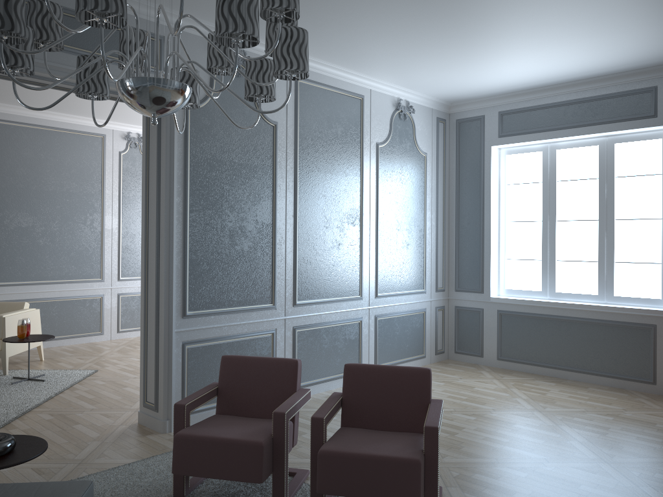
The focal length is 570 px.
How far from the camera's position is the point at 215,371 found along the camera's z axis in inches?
158

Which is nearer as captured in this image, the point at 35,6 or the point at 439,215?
the point at 35,6

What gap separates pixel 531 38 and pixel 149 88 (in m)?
3.30

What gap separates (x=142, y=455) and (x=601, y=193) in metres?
4.41

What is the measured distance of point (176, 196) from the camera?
380cm

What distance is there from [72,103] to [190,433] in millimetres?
4819

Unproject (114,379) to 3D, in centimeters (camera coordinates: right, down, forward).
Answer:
(-196, 128, 519)

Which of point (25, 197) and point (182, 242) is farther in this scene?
point (25, 197)

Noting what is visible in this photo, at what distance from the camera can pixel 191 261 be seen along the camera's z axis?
389 centimetres

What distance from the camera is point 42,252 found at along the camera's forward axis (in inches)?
262

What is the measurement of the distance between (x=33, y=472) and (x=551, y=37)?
170 inches

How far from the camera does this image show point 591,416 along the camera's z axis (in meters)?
4.19

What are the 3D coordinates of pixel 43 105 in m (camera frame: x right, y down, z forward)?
(-3.19, -1.47, 6.36)

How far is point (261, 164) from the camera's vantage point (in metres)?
4.33

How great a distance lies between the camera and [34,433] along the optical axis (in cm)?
372

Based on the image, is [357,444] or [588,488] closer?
[357,444]

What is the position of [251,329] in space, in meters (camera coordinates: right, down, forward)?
(-0.59, 0.68, 4.26)

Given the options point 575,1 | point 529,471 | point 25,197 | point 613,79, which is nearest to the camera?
point 529,471

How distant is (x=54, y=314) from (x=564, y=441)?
18.6 ft

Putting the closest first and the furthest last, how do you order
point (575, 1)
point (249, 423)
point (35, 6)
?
1. point (35, 6)
2. point (249, 423)
3. point (575, 1)

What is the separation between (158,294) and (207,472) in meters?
1.50

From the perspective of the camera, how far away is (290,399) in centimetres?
288

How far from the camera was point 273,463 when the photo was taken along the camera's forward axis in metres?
2.67
